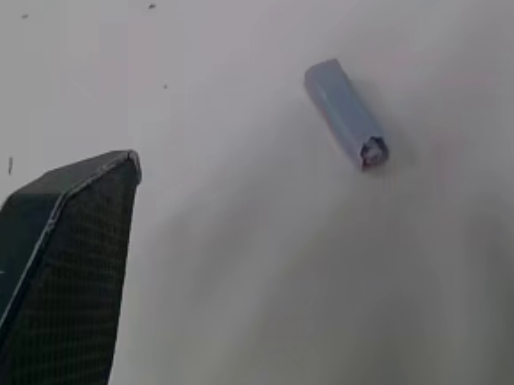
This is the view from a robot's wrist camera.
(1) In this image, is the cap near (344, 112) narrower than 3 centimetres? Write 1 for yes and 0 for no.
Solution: 1
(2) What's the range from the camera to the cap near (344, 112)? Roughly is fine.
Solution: The cap near (344, 112) sits about 17 centimetres away.
